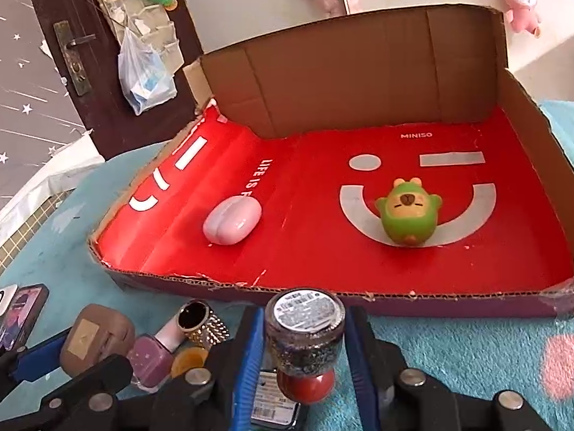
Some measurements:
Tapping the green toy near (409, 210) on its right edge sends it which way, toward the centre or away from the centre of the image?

Toward the centre.

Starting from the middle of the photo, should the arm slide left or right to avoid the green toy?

Left.

